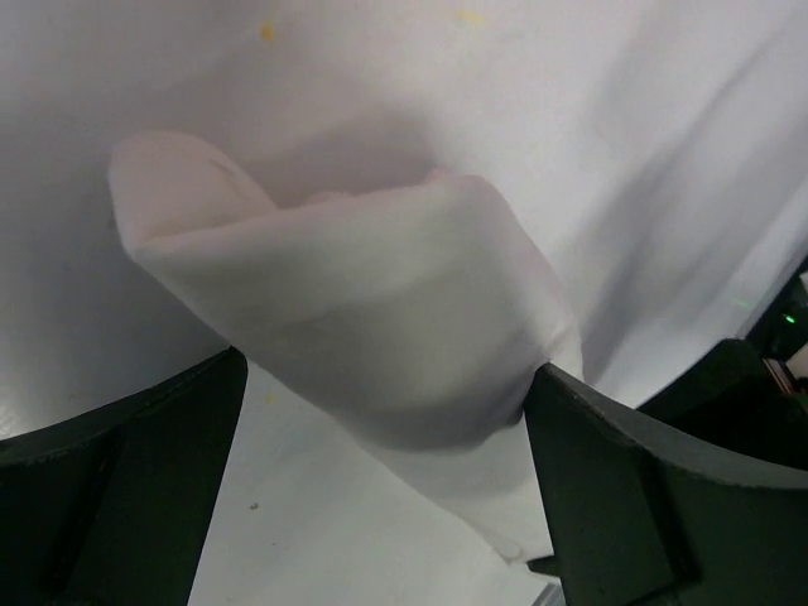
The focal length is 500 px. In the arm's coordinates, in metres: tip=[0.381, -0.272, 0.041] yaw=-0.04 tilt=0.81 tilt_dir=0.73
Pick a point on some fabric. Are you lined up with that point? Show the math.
Fabric: at (405, 308)
Where the gripper would land if lowered vertically: (382, 364)
Offset right in the picture ≈ -0.004 m
Offset up in the picture ≈ 0.025 m
Picture right, in the arm's axes = (cos(yaw), sin(yaw)) = (cos(-0.04), sin(-0.04)) = (0.999, -0.040)
Picture up, in the arm's axes = (-sin(yaw), cos(yaw)) = (0.040, 0.999)
Move = offset right * picture right + offset up * picture up = -0.004 * (0.999, -0.040) + 0.025 * (0.040, 0.999) = (-0.003, 0.025) m
New position = tip + move = (0.381, -0.272) + (-0.003, 0.025) = (0.378, -0.247) m
Length of the move = sqrt((-0.003)^2 + 0.025^2) = 0.025 m
Lined up (within 0.02 m)? 0.025 >= 0.02, so no
